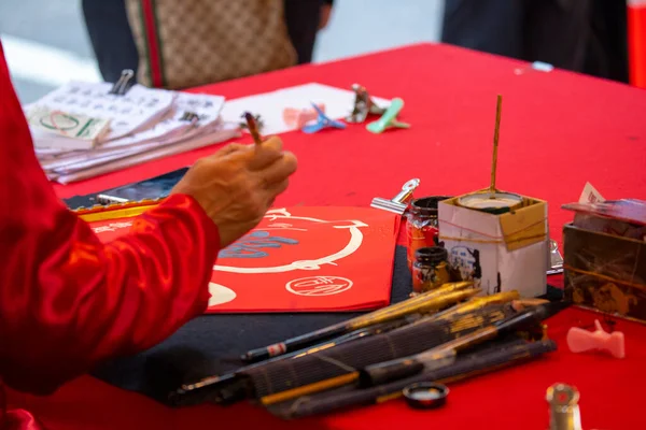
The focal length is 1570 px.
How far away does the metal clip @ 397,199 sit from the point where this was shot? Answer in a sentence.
It's roughly 5.6 ft from the lens.
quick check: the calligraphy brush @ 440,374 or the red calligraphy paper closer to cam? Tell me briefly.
the calligraphy brush
